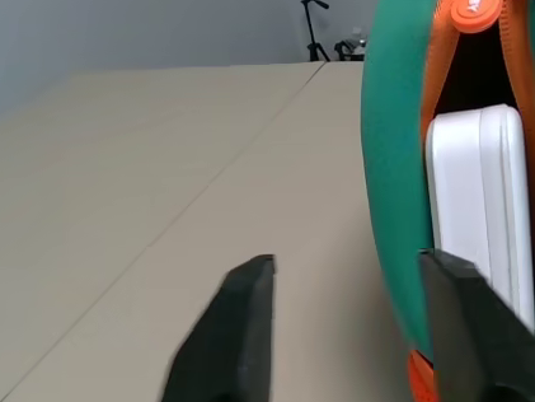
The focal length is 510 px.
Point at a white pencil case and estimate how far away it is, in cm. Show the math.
Position in the image: (483, 215)
Edges: (432, 224), (528, 216)
Apparent span = sqrt((528 - 432)^2 + (224 - 216)^2) = 96 px
Physical span ≈ 3.0 cm
Depth = focal length * physical span / apparent span = 510 * 3.0 / 96 = 15.9 cm
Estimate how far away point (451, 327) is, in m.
0.103
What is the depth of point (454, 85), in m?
0.171
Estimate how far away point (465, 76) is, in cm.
17.1
